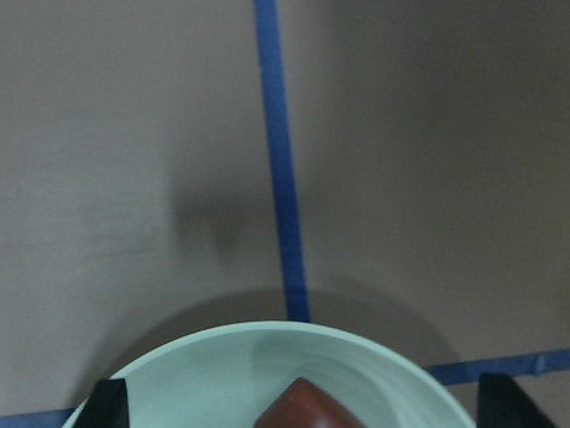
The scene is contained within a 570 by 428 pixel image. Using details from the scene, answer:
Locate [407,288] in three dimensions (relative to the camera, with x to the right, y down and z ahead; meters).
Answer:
(0.054, 0.033, 0.259)

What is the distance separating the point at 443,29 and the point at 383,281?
11.2cm

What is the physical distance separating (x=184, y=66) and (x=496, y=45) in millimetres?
134

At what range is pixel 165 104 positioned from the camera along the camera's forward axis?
0.236 m

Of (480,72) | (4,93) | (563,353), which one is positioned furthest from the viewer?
(563,353)

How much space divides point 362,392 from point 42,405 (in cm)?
13.8

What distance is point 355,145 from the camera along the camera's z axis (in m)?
0.248

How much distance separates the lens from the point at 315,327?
0.754 ft

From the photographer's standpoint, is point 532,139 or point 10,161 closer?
point 10,161

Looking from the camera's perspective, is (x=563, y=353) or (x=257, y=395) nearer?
(x=257, y=395)

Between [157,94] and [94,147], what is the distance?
1.36 inches

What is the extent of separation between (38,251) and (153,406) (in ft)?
0.266

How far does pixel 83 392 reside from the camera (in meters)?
0.249

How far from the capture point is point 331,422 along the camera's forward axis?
22.6 cm

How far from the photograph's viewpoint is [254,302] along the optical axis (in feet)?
0.826

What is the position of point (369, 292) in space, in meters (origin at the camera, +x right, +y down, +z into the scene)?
(0.037, 0.034, 0.257)

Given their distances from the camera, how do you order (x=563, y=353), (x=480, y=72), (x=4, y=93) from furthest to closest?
(x=563, y=353)
(x=480, y=72)
(x=4, y=93)

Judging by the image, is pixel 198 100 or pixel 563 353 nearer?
pixel 198 100

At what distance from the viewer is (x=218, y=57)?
0.774 feet

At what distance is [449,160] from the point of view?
0.831 ft

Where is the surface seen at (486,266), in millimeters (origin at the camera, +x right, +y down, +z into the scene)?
(89, 23, 262)

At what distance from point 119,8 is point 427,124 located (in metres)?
0.139

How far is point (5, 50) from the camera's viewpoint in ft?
0.741
